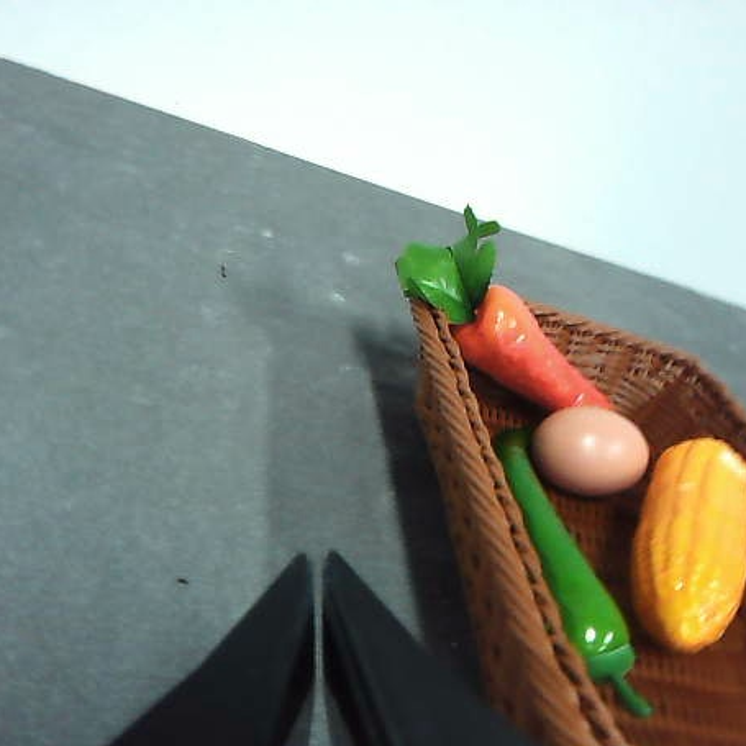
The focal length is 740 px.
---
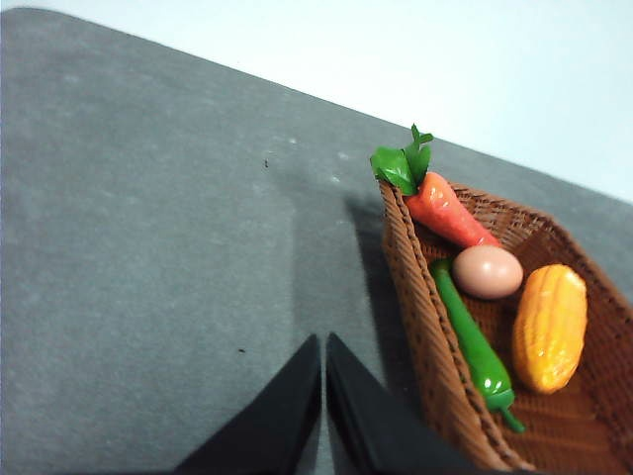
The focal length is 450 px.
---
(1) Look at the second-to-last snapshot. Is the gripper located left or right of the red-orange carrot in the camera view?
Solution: left
